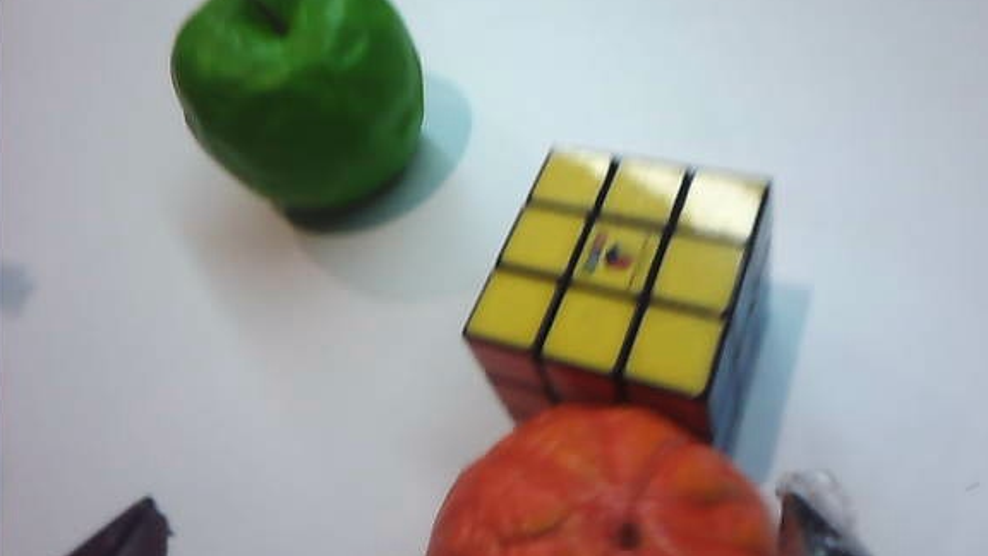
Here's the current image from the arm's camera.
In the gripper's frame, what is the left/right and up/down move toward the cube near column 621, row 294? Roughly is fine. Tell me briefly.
Shift 1 inch to the right and 1 inch down.

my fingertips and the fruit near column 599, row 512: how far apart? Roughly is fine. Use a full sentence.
From the fingertips, the distance to the fruit near column 599, row 512 comes to 2 inches.

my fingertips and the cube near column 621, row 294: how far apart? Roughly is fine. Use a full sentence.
From the fingertips, the distance to the cube near column 621, row 294 comes to 3 inches.

